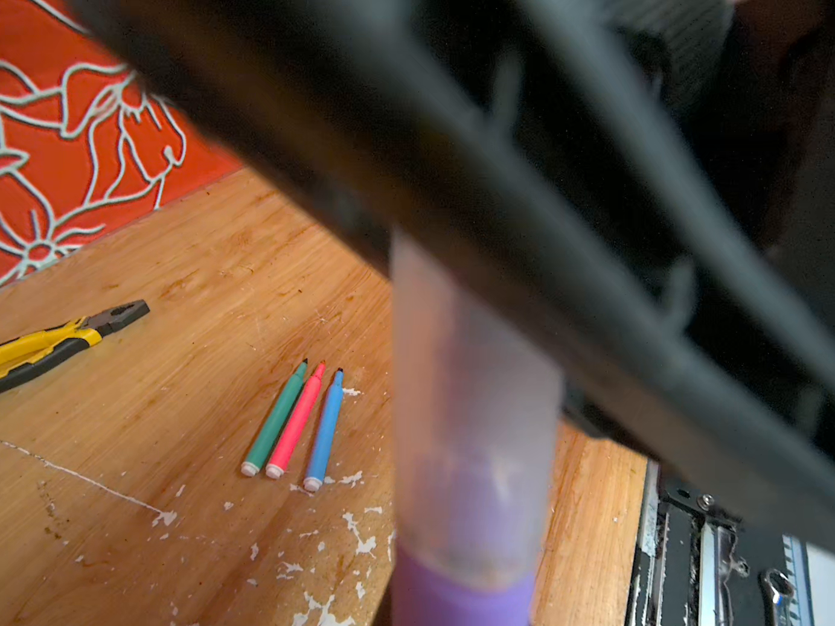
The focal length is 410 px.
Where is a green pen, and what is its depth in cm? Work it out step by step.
Position in the image: (287, 399)
Edge pixels: (247, 475), (307, 363)
Size in the image = √((307 − 247)² + (475 − 363)²) = 127 px
Physical size ≈ 11.8 cm
Distance = focal length × physical size / size in the image = 410 × 11.8 / 127 = 38.1 cm
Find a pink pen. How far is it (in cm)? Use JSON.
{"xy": [279, 462], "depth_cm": 34.8}
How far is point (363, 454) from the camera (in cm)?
37.3
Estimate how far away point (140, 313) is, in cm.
45.2
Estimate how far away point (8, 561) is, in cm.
29.4
